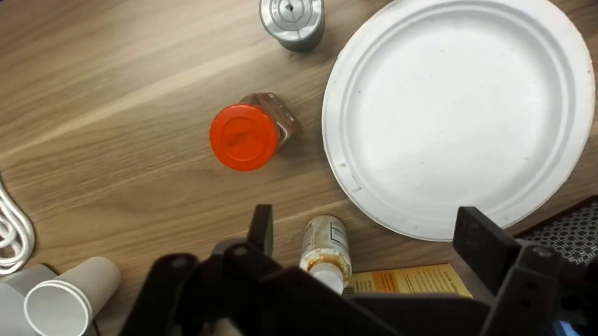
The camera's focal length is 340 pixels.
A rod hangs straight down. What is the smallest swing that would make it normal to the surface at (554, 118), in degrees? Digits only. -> 49
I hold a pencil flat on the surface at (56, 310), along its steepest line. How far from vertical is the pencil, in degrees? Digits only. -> 83
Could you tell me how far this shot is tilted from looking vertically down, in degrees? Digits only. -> 14
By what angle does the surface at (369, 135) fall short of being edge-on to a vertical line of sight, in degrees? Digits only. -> 86
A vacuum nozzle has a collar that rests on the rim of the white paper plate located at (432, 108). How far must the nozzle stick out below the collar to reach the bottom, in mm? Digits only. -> 21
